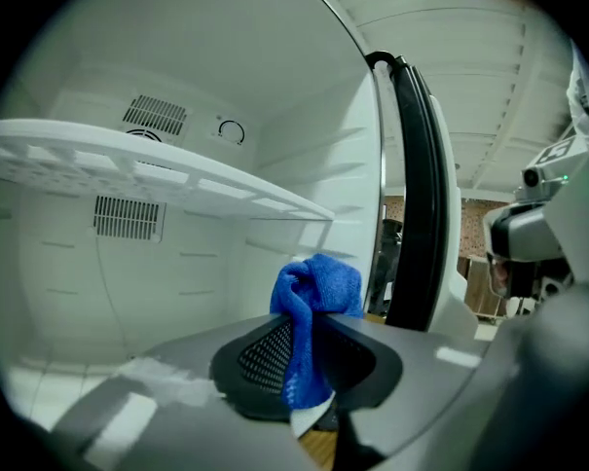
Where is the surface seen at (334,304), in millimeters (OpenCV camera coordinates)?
(28, 48, 95)

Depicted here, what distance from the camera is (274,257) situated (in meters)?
0.179

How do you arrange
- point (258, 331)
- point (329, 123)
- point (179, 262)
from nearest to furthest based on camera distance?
point (258, 331), point (329, 123), point (179, 262)

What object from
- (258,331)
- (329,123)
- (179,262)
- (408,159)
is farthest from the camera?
(179,262)

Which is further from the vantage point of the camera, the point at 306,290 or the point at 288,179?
the point at 288,179

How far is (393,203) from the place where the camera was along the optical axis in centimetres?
333.3

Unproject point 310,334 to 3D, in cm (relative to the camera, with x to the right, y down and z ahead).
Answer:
(1.1, 7.1, 9.4)

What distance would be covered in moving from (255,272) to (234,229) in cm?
8.5

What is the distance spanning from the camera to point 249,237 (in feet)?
0.740

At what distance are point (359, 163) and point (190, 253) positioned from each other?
0.800 feet

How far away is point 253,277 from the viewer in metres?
0.210

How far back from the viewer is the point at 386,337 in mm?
60

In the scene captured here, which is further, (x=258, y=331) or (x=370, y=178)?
(x=370, y=178)

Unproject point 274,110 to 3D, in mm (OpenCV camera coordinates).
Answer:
(-36, -212, 206)

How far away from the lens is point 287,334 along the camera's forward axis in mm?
92

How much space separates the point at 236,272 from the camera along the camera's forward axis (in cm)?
24.4

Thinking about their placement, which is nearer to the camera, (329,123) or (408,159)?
(408,159)

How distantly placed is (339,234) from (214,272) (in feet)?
0.671

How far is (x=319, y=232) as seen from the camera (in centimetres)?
13.6

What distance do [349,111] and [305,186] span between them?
3.78 inches

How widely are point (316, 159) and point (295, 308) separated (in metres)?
0.145

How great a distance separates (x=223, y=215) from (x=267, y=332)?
191 mm

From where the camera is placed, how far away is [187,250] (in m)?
0.190
